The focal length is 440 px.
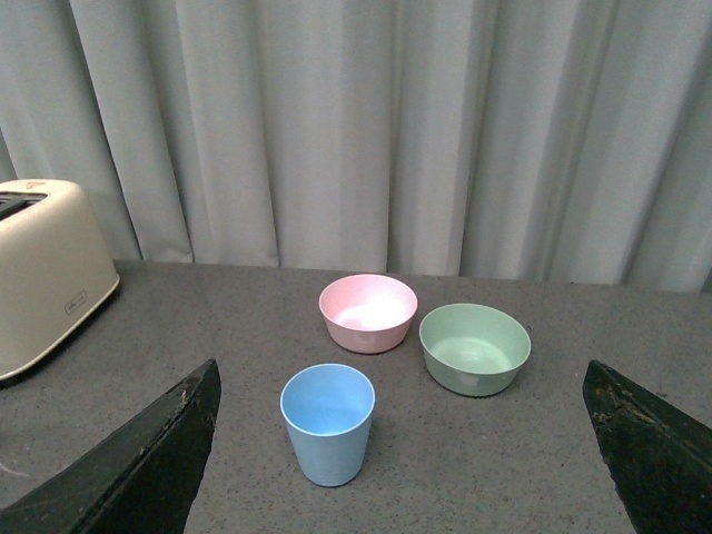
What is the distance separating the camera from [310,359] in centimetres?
52.3

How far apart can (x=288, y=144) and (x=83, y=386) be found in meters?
0.392

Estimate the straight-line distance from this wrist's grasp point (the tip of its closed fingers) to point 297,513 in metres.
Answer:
0.320

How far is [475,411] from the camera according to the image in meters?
0.455

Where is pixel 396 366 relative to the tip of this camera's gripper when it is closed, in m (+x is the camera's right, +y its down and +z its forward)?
(0.038, 0.086, 0.413)

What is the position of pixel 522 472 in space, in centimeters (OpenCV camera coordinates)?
(14.9, 17.9, 39.5)

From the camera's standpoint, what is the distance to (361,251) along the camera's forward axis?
683 mm

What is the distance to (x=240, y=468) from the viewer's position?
0.398 metres

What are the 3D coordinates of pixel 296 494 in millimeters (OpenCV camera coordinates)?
(-51, 190, 376)

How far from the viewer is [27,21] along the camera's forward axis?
527mm

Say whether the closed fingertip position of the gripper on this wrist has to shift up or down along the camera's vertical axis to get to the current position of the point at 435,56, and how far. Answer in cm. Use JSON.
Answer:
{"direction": "up", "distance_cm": 28.8}

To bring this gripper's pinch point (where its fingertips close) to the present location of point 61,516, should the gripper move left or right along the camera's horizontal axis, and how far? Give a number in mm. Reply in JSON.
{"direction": "left", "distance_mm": 47}

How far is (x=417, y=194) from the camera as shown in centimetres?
64.6

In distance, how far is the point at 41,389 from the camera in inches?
19.05

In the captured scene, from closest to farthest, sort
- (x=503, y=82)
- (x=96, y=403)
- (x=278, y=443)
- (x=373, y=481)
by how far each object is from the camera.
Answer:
(x=373, y=481)
(x=278, y=443)
(x=96, y=403)
(x=503, y=82)

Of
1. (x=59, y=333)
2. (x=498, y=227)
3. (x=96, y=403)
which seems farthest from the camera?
(x=498, y=227)

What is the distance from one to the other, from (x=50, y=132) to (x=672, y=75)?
2.632 ft

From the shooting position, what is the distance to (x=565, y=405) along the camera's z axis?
46.2 cm

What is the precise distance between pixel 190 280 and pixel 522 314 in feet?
1.601

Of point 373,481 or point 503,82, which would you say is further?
point 503,82

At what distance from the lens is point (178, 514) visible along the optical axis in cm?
8.2

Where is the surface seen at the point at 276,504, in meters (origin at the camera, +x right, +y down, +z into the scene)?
(-0.067, 0.194, 0.368)

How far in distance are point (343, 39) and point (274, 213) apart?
0.269 meters

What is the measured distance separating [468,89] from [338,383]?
389mm

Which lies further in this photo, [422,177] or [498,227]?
[498,227]

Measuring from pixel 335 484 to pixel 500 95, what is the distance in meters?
0.512

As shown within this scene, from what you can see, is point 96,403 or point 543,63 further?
point 543,63
